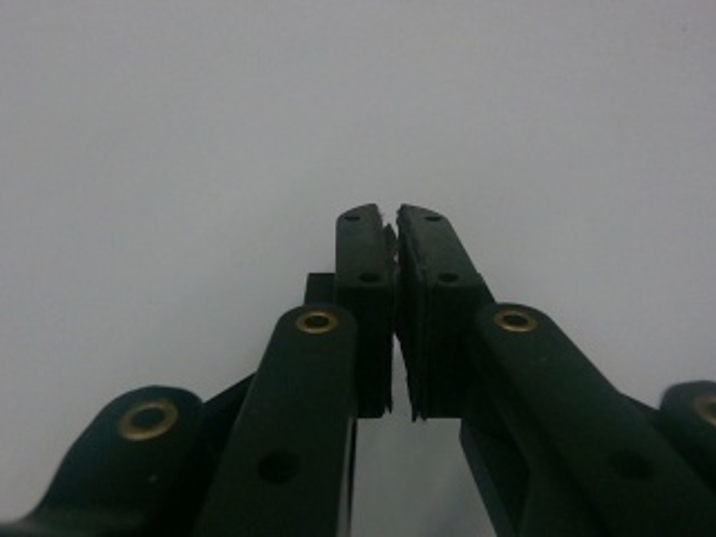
(1) what is distance between the spot at pixel [645, 144] and the spot at pixel [83, 249]
Report lengths in millimetres. Reply in plain English.
Solution: The spot at pixel [83, 249] lies at a distance from the spot at pixel [645, 144] of about 177 millimetres.
(2) Of the spot at pixel [128, 410] and the spot at pixel [696, 97], which is a longer way from the camera? Reply in plain English.
Solution: Between the spot at pixel [128, 410] and the spot at pixel [696, 97], the greater distance from the camera belongs to the spot at pixel [696, 97].
(3) The spot at pixel [484, 305] to the spot at pixel [696, 97], how far (millimetres)? Reply in plain English.
Solution: As the crow flies, the spot at pixel [484, 305] to the spot at pixel [696, 97] is 139 millimetres.
(4) camera to the spot at pixel [484, 305] distance pls
Report lengths in millimetres. Reply in plain English.
Solution: Relative to the camera, the spot at pixel [484, 305] sits at a depth of 81 millimetres.
(5) Give me the depth of the spot at pixel [645, 144]. Report lengths in millimetres. Reply in plain English.
Solution: Relative to the camera, the spot at pixel [645, 144] sits at a depth of 153 millimetres.
(6) Can you measure the spot at pixel [128, 410] to the spot at pixel [464, 144] (millimetres)? Reply in plain English.
Solution: The direct distance between the spot at pixel [128, 410] and the spot at pixel [464, 144] works out to 130 millimetres.
(7) distance camera the spot at pixel [83, 249]
Report lengths in millimetres. Reply in plain English.
Solution: From the lens, the spot at pixel [83, 249] is about 146 millimetres away.
